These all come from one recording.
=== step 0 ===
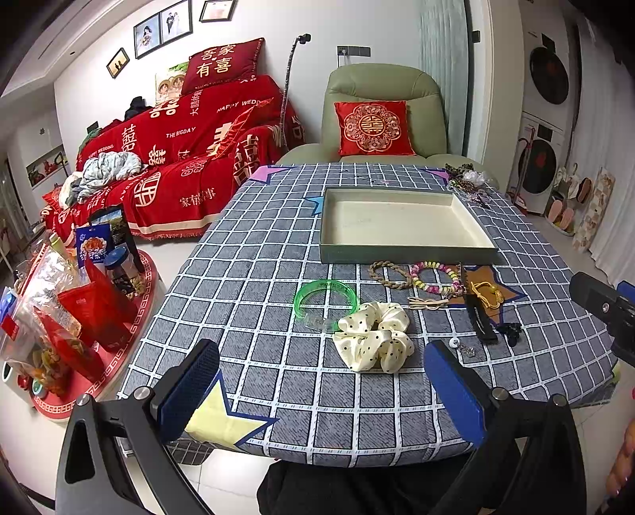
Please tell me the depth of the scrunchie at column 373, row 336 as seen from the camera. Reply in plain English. The scrunchie at column 373, row 336 appears at a camera distance of 21 cm.
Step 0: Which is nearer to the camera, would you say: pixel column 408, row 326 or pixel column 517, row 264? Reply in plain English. Between pixel column 408, row 326 and pixel column 517, row 264, the one closer to the camera is pixel column 408, row 326.
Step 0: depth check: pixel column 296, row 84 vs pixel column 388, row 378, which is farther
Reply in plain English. Of the two, pixel column 296, row 84 and pixel column 388, row 378, the farther is pixel column 296, row 84.
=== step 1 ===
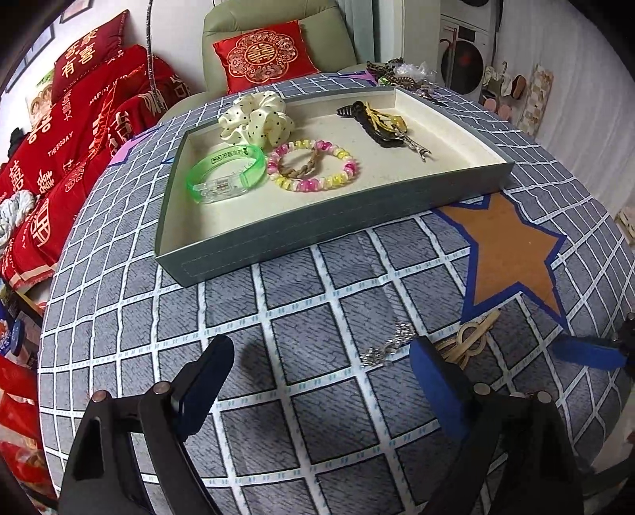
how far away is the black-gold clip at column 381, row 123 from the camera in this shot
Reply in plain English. The camera is separated from the black-gold clip at column 381, row 123 by 22 cm.
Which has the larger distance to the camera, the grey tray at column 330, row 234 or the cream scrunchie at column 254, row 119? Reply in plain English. Comparing how far the grey tray at column 330, row 234 and the cream scrunchie at column 254, row 119 are from the camera, the farther is the cream scrunchie.
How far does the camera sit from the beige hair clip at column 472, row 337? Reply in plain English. Looking through the camera, the beige hair clip at column 472, row 337 is about 11 cm away.
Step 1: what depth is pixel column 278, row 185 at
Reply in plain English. Pixel column 278, row 185 has a depth from the camera of 19 cm.
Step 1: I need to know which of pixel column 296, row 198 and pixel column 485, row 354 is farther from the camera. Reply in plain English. Of pixel column 296, row 198 and pixel column 485, row 354, the one farther from the camera is pixel column 296, row 198.
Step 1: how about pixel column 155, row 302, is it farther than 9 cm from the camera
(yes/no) yes
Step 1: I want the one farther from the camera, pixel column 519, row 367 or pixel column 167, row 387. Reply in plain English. As for pixel column 519, row 367 and pixel column 167, row 387, the farther away is pixel column 519, row 367.
